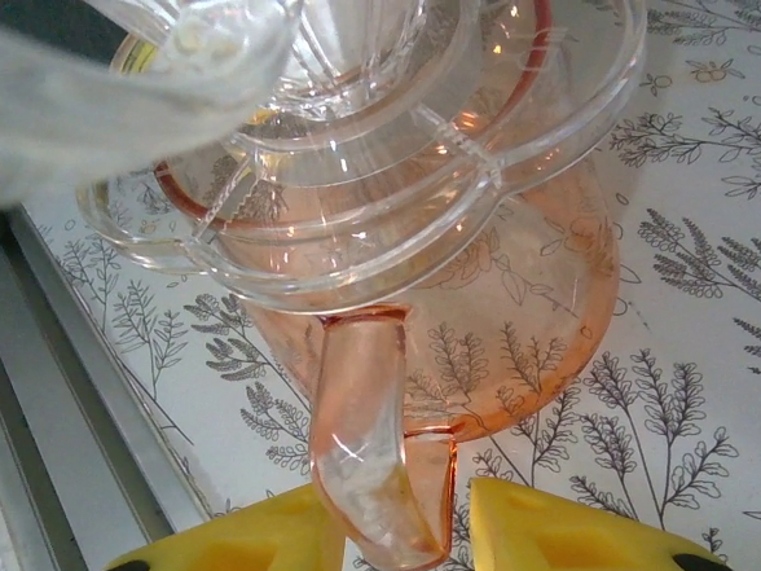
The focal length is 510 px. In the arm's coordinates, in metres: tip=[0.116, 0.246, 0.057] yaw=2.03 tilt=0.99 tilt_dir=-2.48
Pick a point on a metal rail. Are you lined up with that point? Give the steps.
Metal rail: pixel (35, 427)
Where the gripper would land if it went straight down: (407, 503)
Offset right in the picture ≈ -0.161 m
Offset up in the picture ≈ 0.043 m
Picture right, in the arm's axes = (cos(yaw), sin(yaw)) = (cos(2.03), sin(2.03)) = (-0.443, 0.896)
Picture up, in the arm's axes = (-sin(yaw), cos(yaw)) = (-0.896, -0.443)
Move = offset right × picture right + offset up × picture up = -0.161 × (-0.443, 0.896) + 0.043 × (-0.896, -0.443) = (0.033, -0.163) m
Goal = tip + move = (0.116, 0.246) + (0.033, -0.163) = (0.149, 0.083) m
Length of the move = √(0.033² + (-0.163)²) = 0.166 m
Lined up (within 0.02 m)? 0.166 ≥ 0.02, so no
